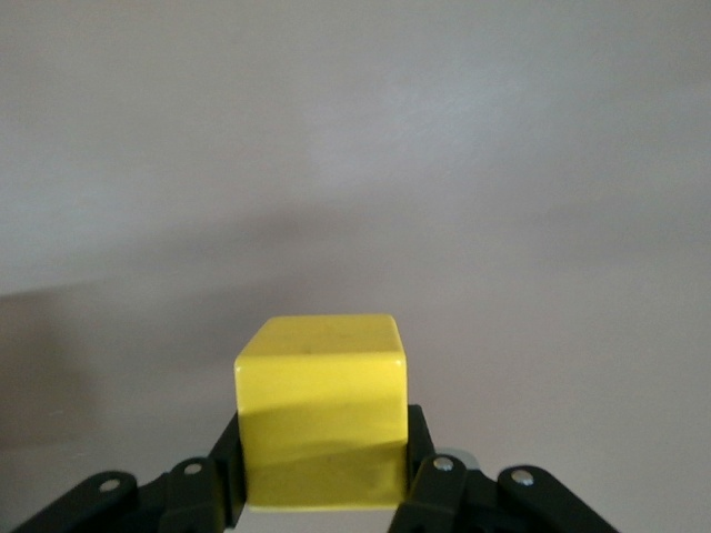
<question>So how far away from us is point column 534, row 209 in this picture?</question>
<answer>39.5 centimetres, roughly.</answer>
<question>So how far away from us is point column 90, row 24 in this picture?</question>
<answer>36.4 centimetres, roughly.</answer>
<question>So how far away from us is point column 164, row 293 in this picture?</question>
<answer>41.6 centimetres, roughly.</answer>
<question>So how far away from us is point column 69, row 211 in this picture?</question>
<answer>39.9 centimetres, roughly.</answer>
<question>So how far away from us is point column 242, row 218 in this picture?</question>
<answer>39.9 centimetres, roughly.</answer>
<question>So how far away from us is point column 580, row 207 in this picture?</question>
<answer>39.4 centimetres, roughly.</answer>
